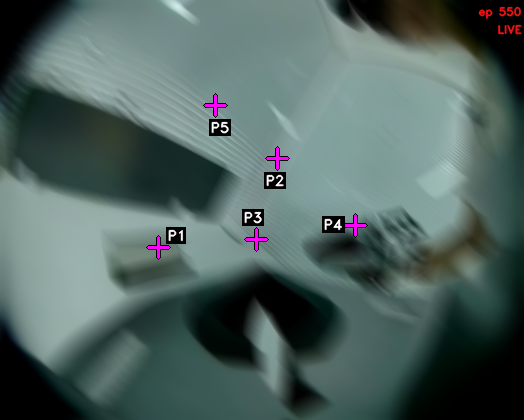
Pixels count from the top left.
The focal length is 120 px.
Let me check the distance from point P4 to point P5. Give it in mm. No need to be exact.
696
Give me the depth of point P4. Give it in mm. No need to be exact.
440
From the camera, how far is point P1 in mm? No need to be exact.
232
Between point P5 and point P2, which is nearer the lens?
point P5
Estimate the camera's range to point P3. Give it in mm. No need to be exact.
638
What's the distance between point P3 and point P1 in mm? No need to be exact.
463
